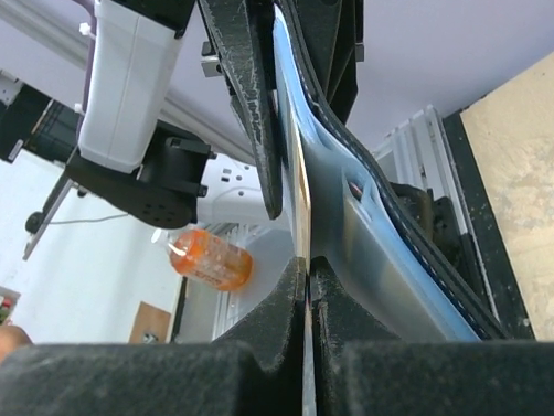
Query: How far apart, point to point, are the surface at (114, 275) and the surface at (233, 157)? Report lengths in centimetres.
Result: 235.8 cm
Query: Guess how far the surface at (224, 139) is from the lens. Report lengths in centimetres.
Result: 78.2 cm
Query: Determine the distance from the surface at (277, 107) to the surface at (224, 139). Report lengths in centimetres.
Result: 62.8 cm
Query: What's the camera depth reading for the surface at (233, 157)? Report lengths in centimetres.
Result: 80.8 cm
